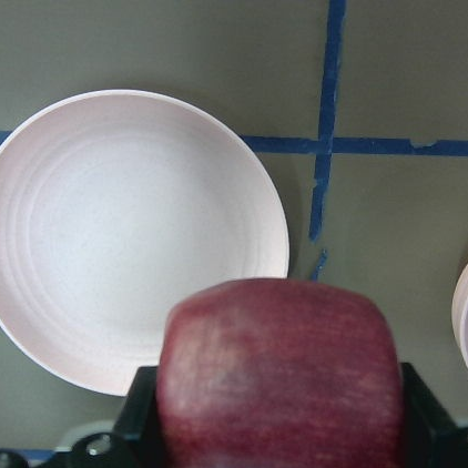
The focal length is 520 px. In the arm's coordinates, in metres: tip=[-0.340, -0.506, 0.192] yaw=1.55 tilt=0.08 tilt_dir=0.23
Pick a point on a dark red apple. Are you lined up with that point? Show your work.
Dark red apple: at (280, 388)
Going straight down, the gripper lands at: (273, 390)
Offset right in the image ≈ -0.001 m
Offset up in the image ≈ 0.019 m
Image right, in the arm's axes = (cos(yaw), sin(yaw)) = (cos(1.55), sin(1.55)) = (0.021, 1.000)
Image up, in the arm's axes = (-sin(yaw), cos(yaw)) = (-1.000, 0.021)
Move = offset right × image right + offset up × image up = -0.001 × (0.021, 1.000) + 0.019 × (-1.000, 0.021) = (-0.019, -0.001) m
Goal = tip + move = (-0.340, -0.506) + (-0.019, -0.001) = (-0.359, -0.507) m
Distance to move = √((-0.019)² + (-0.001)²) = 0.019 m
Lined up (within 0.02 m)? 0.019 < 0.02, so yes
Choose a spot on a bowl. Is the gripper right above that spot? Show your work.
Bowl: at (122, 202)
Going straight down, the gripper lands at: (273, 390)
Offset right in the image ≈ -0.086 m
Offset up in the image ≈ 0.027 m
Image right, in the arm's axes = (cos(yaw), sin(yaw)) = (cos(1.55), sin(1.55)) = (0.021, 1.000)
Image up, in the arm's axes = (-sin(yaw), cos(yaw)) = (-1.000, 0.021)
Move = offset right × image right + offset up × image up = -0.086 × (0.021, 1.000) + 0.027 × (-1.000, 0.021) = (-0.029, -0.085) m
Goal = tip + move = (-0.340, -0.506) + (-0.029, -0.085) = (-0.369, -0.591) m
Distance to move = √((-0.029)² + (-0.085)²) = 0.090 m
Lined up (within 0.02 m)? 0.090 ≥ 0.02, so no
